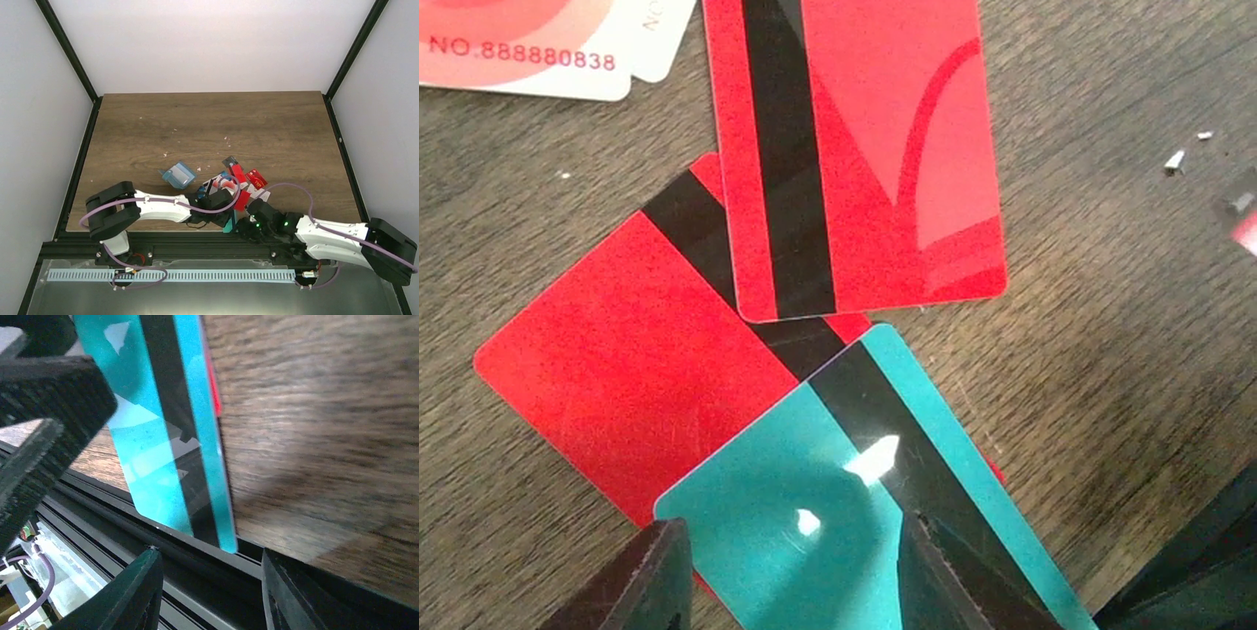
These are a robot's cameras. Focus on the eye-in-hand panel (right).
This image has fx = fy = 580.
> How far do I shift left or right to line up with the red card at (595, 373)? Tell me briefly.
3.3 cm to the left, more or less.
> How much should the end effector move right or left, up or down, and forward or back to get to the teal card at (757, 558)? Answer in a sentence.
I'd say 0.7 cm to the left, 0.5 cm down and 0.4 cm forward.
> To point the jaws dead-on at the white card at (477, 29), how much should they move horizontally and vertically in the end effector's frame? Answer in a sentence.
Adjust 5.0 cm to the left and 7.8 cm up.
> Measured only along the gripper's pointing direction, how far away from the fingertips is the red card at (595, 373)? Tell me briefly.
Estimated 1.2 cm.
